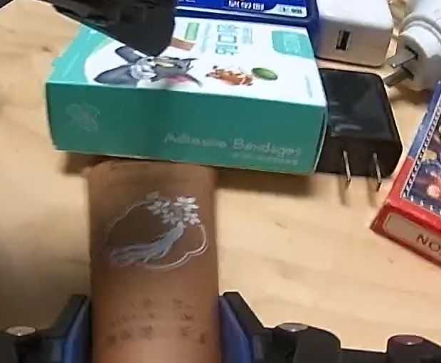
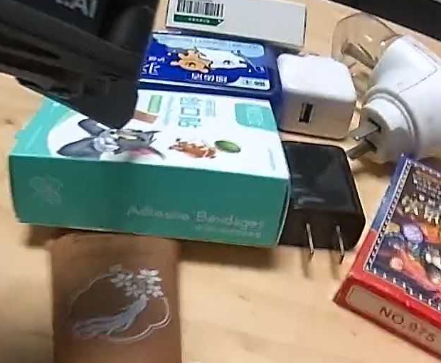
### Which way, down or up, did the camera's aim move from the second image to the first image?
Down

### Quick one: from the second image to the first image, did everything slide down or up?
Up

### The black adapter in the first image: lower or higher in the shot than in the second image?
Higher

